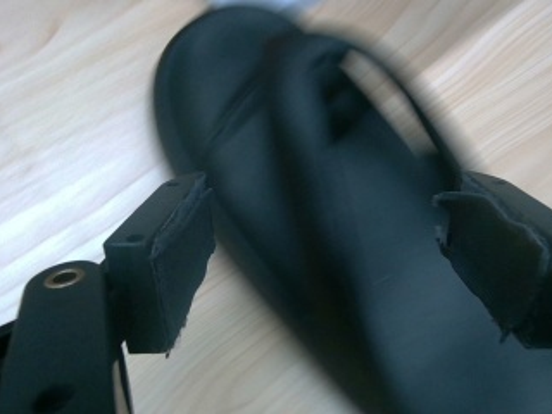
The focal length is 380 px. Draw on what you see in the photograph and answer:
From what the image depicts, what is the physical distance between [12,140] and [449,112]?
0.791 feet

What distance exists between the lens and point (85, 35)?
0.223 m

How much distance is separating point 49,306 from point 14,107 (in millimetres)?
182

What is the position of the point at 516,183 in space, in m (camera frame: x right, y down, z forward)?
(0.141, -0.014, 0.208)

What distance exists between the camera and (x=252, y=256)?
18.0cm

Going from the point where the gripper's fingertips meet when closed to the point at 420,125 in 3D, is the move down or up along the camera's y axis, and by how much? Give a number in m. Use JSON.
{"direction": "up", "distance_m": 0.044}

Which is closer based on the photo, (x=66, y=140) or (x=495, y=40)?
(x=66, y=140)

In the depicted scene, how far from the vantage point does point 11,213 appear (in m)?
0.188

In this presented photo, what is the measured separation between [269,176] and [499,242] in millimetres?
122

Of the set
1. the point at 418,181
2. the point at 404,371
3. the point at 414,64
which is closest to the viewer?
the point at 404,371

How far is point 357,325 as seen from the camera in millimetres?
170

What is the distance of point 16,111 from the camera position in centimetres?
20.5

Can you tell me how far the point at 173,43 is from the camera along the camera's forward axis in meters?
0.216

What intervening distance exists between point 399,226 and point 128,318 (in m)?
0.147

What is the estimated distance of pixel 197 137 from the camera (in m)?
0.196

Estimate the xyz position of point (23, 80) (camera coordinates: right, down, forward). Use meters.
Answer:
(-0.134, -0.068, 0.211)

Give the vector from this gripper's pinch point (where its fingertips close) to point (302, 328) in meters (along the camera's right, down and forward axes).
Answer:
(-0.001, 0.061, 0.067)

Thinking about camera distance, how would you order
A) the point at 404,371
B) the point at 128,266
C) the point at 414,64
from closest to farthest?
the point at 128,266 < the point at 404,371 < the point at 414,64

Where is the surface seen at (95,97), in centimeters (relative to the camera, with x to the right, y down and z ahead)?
(-9.7, -5.9, 21.0)

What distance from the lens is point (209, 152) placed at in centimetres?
19.2

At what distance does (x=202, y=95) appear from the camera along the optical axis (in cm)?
20.3

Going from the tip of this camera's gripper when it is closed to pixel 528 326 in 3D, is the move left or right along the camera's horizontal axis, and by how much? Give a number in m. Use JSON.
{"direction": "right", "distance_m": 0.038}

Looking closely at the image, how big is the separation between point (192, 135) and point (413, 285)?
135mm

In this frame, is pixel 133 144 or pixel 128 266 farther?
pixel 133 144

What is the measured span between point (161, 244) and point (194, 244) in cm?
1.8

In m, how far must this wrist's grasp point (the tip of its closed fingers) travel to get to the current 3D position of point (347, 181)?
0.094

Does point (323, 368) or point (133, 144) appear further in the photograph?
point (133, 144)
